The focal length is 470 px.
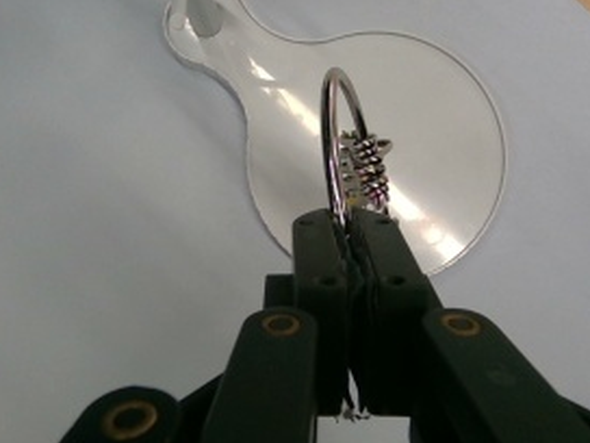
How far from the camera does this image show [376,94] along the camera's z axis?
312 millimetres

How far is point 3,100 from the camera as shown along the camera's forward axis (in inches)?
13.10

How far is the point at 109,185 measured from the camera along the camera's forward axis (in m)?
0.327

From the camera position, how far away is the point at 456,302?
0.313 metres

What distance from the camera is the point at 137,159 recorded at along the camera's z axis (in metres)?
0.327

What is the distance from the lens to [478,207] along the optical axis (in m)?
0.304

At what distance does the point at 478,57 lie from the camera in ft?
1.051

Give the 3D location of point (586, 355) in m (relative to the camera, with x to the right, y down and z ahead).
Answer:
(0.194, 0.088, 0.308)

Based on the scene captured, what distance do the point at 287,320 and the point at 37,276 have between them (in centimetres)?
30.8

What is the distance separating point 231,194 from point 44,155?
0.134 m

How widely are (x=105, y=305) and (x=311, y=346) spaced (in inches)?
11.44

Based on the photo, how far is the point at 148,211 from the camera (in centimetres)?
32.5

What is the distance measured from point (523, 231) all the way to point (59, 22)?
35.3cm

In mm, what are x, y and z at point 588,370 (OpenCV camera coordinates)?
(195, 98, 308)

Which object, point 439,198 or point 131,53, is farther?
point 131,53

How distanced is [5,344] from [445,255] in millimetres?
304

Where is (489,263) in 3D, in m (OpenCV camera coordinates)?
(0.130, 0.028, 0.313)

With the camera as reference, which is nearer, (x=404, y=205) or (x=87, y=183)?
(x=404, y=205)

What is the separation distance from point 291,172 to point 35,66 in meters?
0.198

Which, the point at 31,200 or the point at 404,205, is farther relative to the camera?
the point at 31,200

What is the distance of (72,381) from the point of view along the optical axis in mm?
322
